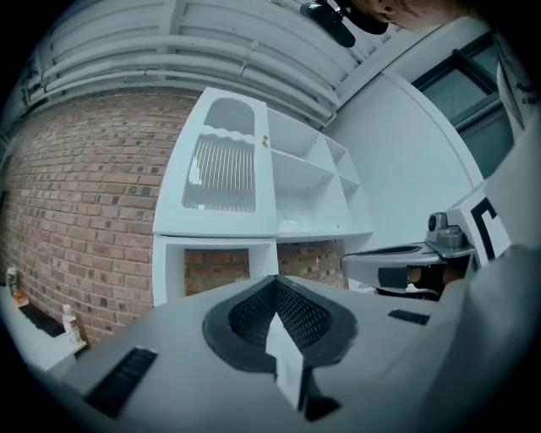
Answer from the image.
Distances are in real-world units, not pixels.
Please give distance of pixel x=199, y=222 from pixel x=157, y=225. Reply in plain English. Answer: The direct distance between pixel x=199, y=222 and pixel x=157, y=225 works out to 9.2 cm.
Please give distance of pixel x=274, y=104 from pixel x=192, y=113. Reply in plain English. Answer: The direct distance between pixel x=274, y=104 and pixel x=192, y=113 works out to 107.5 cm.
Please give distance of pixel x=390, y=234 from pixel x=366, y=138. Reply in plain English. Answer: The direct distance between pixel x=390, y=234 and pixel x=366, y=138 works out to 90.1 cm.
pixel x=390, y=234 further from lens than pixel x=192, y=113 Answer: Yes
